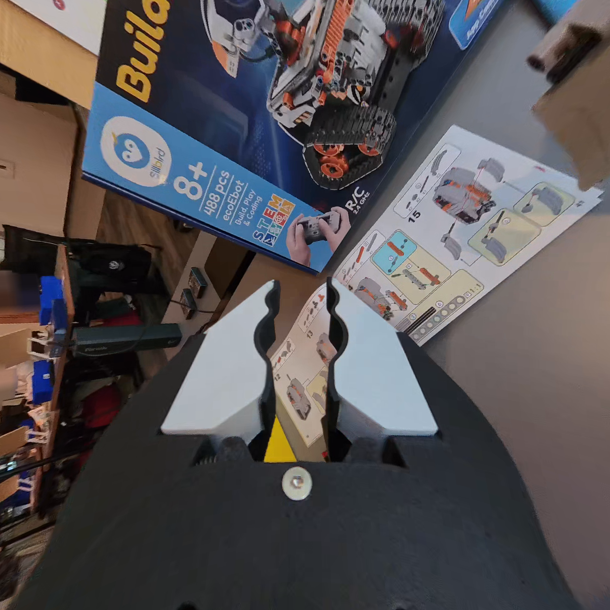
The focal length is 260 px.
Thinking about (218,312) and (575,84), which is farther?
(218,312)

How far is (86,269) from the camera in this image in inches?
83.22

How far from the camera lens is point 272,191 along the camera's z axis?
0.229 meters

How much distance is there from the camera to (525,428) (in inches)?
7.69

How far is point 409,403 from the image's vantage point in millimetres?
69

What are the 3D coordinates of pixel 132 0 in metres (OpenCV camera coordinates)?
(-0.099, -0.175, 0.147)

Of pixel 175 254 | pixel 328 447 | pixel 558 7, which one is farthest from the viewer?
pixel 175 254

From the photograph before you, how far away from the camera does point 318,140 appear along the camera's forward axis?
0.701 ft

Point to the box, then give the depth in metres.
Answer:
(231, 132), 0.196 metres

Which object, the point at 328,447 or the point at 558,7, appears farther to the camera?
the point at 328,447

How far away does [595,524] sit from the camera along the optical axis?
0.171 m

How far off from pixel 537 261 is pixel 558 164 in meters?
0.071

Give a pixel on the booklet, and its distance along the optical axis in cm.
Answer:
(462, 237), 22.3 cm

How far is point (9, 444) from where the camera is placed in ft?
7.594

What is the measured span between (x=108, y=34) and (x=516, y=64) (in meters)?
0.290

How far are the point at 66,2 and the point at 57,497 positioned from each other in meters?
5.697

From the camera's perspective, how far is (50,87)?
211 mm

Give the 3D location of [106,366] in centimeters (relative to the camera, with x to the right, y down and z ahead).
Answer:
(-199.4, 61.8, 257.2)

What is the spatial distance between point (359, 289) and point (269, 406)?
22.1 centimetres
